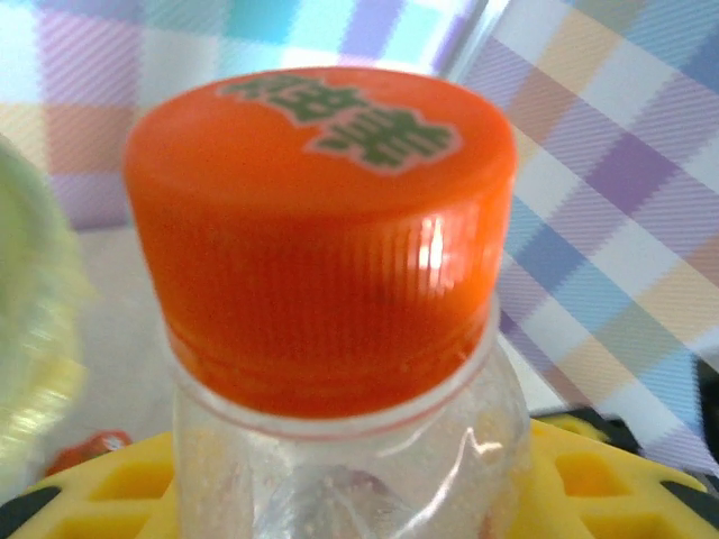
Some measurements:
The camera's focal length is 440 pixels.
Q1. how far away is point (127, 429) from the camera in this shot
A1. Looks like 16.3 in.

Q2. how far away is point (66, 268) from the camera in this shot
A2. Looks like 7.1 in.

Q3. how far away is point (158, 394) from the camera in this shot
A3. Looks like 17.6 in.

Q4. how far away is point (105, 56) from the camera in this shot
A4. Looks like 17.1 in.

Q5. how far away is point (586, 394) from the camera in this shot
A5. Looks like 29.1 in.

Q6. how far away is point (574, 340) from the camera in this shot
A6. Looks like 28.9 in.

